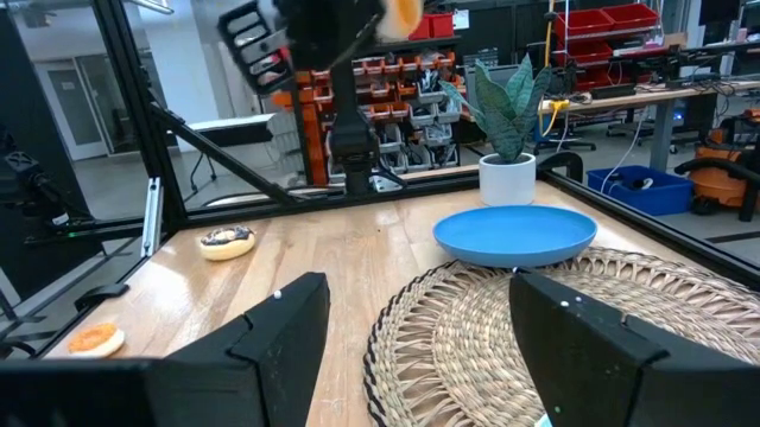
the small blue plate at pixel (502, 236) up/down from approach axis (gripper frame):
15 centimeters down
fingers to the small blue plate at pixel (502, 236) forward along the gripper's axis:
38 centimeters
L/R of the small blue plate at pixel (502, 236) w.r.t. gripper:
Right
